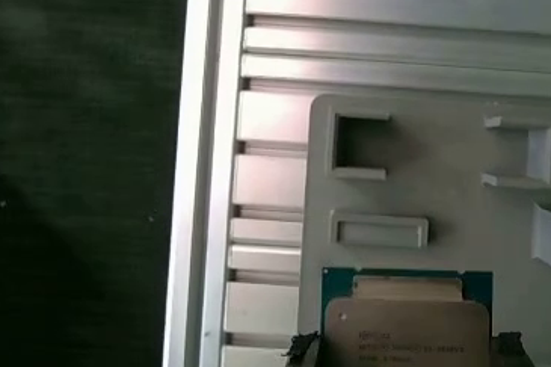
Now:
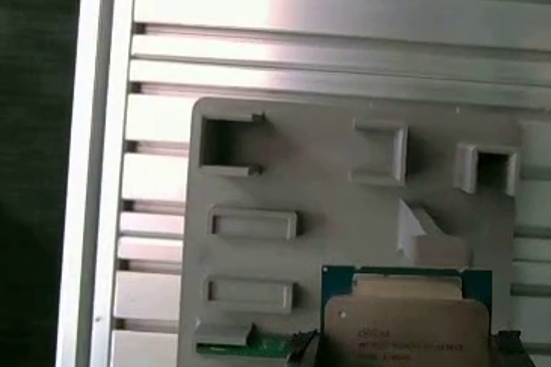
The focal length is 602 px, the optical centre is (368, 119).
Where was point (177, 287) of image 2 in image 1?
[293, 299]
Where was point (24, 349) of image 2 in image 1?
[60, 358]
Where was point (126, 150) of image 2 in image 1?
[237, 151]
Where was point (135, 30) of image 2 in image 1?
[246, 23]
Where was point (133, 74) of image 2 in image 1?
[245, 70]
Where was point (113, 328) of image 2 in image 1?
[223, 344]
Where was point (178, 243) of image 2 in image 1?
[295, 252]
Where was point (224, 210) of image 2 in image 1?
[349, 216]
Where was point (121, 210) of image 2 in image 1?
[231, 216]
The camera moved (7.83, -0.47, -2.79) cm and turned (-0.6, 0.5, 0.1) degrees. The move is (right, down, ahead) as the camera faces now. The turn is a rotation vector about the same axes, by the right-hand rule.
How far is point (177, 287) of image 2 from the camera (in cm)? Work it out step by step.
Match in image 1: (293, 299)
Lens distortion: small
With the camera's turn undone = (293, 299) rotated by (0.6, -0.5, -0.1) degrees = (288, 292)
Disparity in x = 288 - 177 = 111 px
Pixels from centre = 288 - 368 = -80 px
Depth = (focal length * move right - pixels from centre * move ahead) / disparity = (602 * 7.83 - (-80) * (-2.79)) / 111 = (4713.66 - 223.2) / 111 = 4490.46 / 111 = 40.5 cm
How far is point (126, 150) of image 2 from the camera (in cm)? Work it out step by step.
Match in image 1: (237, 151)
Lens distortion: small
With the camera's turn undone = (237, 151) rotated by (0.6, -0.5, -0.1) degrees = (232, 145)
Disparity in x = 232 - 126 = 106 px
Pixels from centre = 232 - 368 = -136 px
Depth = (focal length * move right - pixels from centre * move ahead) / disparity = (602 * 7.83 - (-136) * (-2.79)) / 106 = (4713.66 - 379.44) / 106 = 4334.22 / 106 = 40.9 cm
